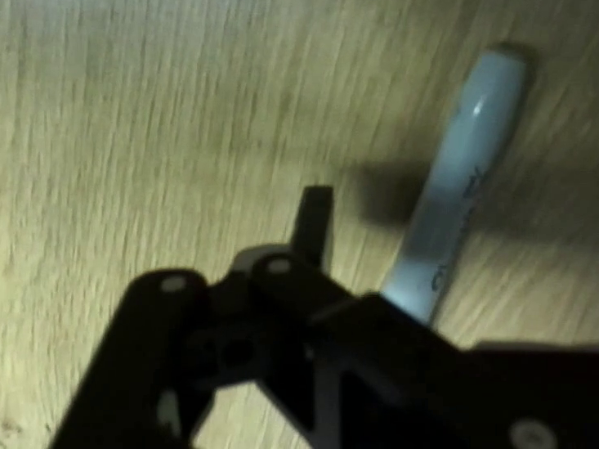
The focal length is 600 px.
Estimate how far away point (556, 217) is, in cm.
17.7
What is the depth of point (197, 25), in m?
0.154
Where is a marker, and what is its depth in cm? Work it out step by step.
Location: (457, 187)
Endpoints: (429, 170), (480, 190)
Apparent span = √((480 - 429)² + (190 - 170)²) = 55 px
Real span ≈ 1.6 cm
Depth = focal length × real span / apparent span = 600 × 1.6 / 55 = 17.5 cm
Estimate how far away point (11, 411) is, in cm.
21.4
